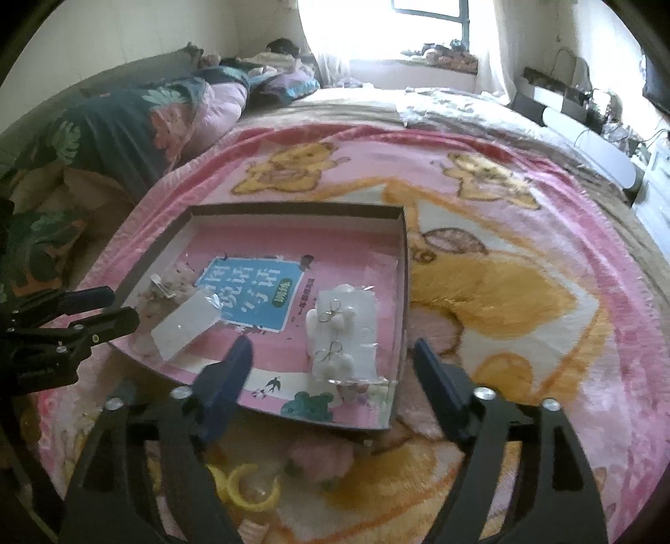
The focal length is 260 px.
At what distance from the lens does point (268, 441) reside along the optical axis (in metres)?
0.152

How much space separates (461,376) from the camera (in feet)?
0.264

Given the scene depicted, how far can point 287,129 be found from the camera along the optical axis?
0.553 m

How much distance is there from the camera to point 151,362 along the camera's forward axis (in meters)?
0.194

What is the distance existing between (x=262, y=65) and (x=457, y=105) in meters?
1.547

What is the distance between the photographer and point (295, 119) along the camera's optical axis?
77.5 cm

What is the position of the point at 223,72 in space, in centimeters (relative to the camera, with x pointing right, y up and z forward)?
(-44.2, 82.7, 73.2)

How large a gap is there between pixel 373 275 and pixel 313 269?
6.2 cm

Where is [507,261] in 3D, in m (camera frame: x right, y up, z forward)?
(0.206, 0.016, 0.251)

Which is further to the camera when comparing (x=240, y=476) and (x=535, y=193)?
(x=535, y=193)

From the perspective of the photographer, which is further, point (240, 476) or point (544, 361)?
point (544, 361)

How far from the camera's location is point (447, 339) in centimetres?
20.1

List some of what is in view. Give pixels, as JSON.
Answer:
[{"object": "clear earring packet", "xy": [345, 335]}]

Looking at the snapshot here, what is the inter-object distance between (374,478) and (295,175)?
43.7cm

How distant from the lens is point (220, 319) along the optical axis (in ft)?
0.750

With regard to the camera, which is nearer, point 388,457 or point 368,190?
point 388,457

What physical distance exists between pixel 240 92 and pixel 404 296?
3.526ft

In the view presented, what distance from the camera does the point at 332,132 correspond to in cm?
55.0
